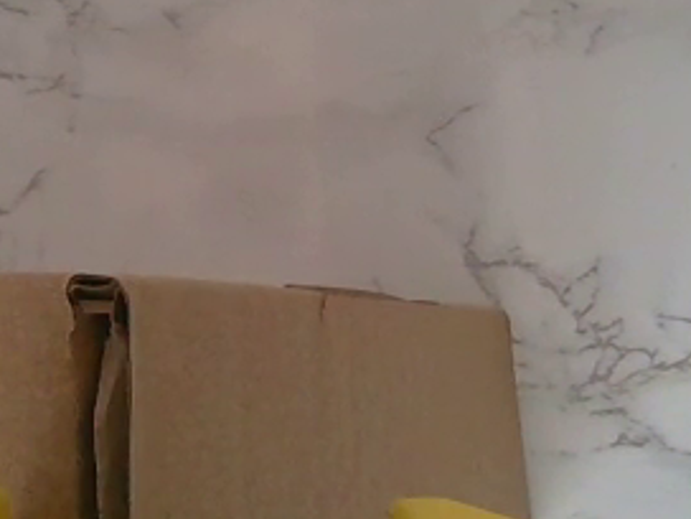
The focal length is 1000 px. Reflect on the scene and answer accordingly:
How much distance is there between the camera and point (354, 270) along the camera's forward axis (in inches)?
9.82

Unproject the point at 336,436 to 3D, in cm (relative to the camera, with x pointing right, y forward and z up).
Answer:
(-0.2, 13.5, -2.3)

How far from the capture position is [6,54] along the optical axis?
291mm

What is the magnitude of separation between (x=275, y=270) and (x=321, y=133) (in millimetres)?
37

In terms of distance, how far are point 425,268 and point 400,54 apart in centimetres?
5.2

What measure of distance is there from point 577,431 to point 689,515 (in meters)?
0.026

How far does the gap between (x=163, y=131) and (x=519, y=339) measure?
0.108 m

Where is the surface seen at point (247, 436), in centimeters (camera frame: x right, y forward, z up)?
(-1.1, 11.2, -1.9)

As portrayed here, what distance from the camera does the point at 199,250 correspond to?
0.265 meters

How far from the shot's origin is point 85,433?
0.091 m

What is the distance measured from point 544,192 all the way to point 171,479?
15.4cm

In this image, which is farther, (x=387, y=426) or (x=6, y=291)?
(x=387, y=426)

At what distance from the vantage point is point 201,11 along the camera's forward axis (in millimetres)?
267

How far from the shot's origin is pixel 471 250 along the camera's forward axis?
0.239m

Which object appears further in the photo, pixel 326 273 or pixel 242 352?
pixel 326 273

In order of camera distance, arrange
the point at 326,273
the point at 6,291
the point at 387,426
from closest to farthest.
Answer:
the point at 6,291 < the point at 387,426 < the point at 326,273

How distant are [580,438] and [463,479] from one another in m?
0.053

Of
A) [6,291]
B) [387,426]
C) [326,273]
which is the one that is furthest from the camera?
[326,273]

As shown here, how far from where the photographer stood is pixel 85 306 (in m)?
0.092

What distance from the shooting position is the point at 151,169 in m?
0.271

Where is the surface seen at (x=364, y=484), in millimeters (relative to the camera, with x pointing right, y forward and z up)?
(2, 141, -30)

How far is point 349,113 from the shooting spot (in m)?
0.251
